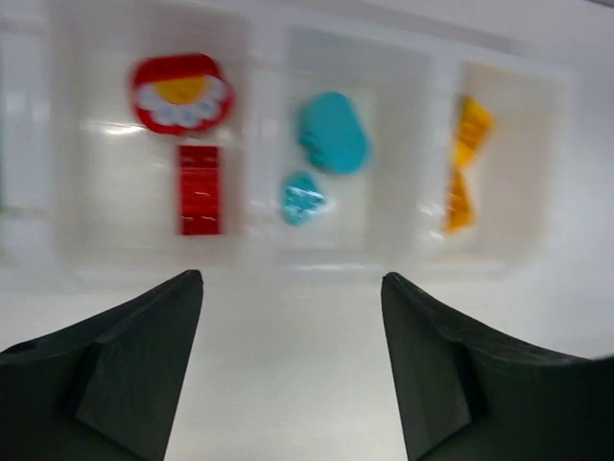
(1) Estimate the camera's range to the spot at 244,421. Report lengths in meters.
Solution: 0.32 meters
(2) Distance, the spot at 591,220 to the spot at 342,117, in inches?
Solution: 14 inches
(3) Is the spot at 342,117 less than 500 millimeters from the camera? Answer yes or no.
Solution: yes
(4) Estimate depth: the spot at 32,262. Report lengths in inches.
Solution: 8 inches
